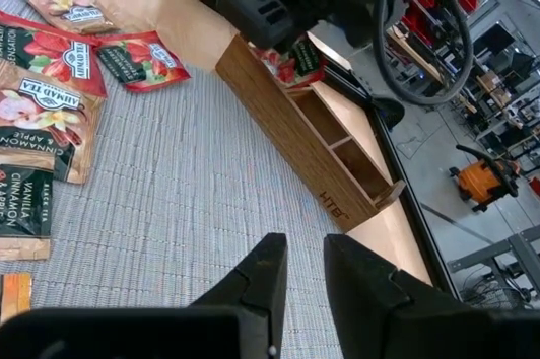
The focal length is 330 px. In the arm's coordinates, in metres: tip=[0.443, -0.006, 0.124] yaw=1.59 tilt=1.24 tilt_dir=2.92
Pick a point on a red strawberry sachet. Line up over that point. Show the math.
Red strawberry sachet: at (50, 51)
Going straight down, the gripper lands at: (162, 350)
Error right in the image ≈ -0.142 m
Error up in the image ≈ 0.175 m
Image right, in the arm's axes = (cos(yaw), sin(yaw)) = (cos(1.59), sin(1.59)) = (-0.019, 1.000)
Image up, in the arm's axes = (-sin(yaw), cos(yaw)) = (-1.000, -0.019)
Move = error right × image right + error up × image up = -0.142 × (-0.019, 1.000) + 0.175 × (-1.000, -0.019) = (-0.172, -0.145) m
Goal = tip + move = (0.443, -0.006) + (-0.172, -0.145) = (0.271, -0.151) m
Length of the move = √((-0.172)² + (-0.145)²) = 0.225 m
Lined up before moving (within 0.02 m)? 0.225 ≥ 0.02, so no
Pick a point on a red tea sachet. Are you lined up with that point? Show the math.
Red tea sachet: at (297, 66)
Going straight down, the gripper lands at: (162, 350)
Error right in the image ≈ 0.055 m
Error up in the image ≈ 0.298 m
Image right, in the arm's axes = (cos(yaw), sin(yaw)) = (cos(1.59), sin(1.59)) = (-0.019, 1.000)
Image up, in the arm's axes = (-sin(yaw), cos(yaw)) = (-1.000, -0.019)
Move = error right × image right + error up × image up = 0.055 × (-0.019, 1.000) + 0.298 × (-1.000, -0.019) = (-0.299, 0.049) m
Goal = tip + move = (0.443, -0.006) + (-0.299, 0.049) = (0.144, 0.043) m
Length of the move = √((-0.299)² + 0.049²) = 0.303 m
Lined up (within 0.02 m)? 0.303 ≥ 0.02, so no
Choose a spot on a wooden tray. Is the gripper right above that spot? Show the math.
Wooden tray: at (325, 155)
Going straight down, the gripper lands at: (162, 350)
Error right in the image ≈ 0.105 m
Error up in the image ≈ 0.197 m
Image right, in the arm's axes = (cos(yaw), sin(yaw)) = (cos(1.59), sin(1.59)) = (-0.019, 1.000)
Image up, in the arm's axes = (-sin(yaw), cos(yaw)) = (-1.000, -0.019)
Move = error right × image right + error up × image up = 0.105 × (-0.019, 1.000) + 0.197 × (-1.000, -0.019) = (-0.199, 0.101) m
Goal = tip + move = (0.443, -0.006) + (-0.199, 0.101) = (0.244, 0.095) m
Length of the move = √((-0.199)² + 0.101²) = 0.223 m
Lined up (within 0.02 m)? 0.223 ≥ 0.02, so no
